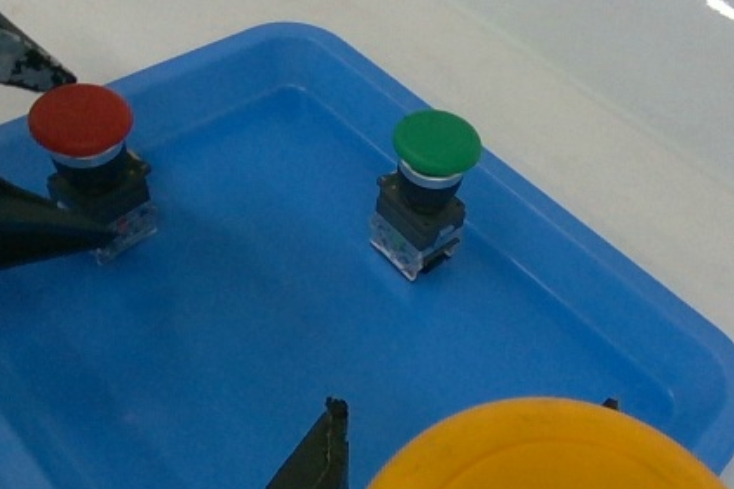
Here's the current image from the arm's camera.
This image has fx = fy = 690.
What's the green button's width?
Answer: 4cm
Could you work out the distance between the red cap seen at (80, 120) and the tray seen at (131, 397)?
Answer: 11cm
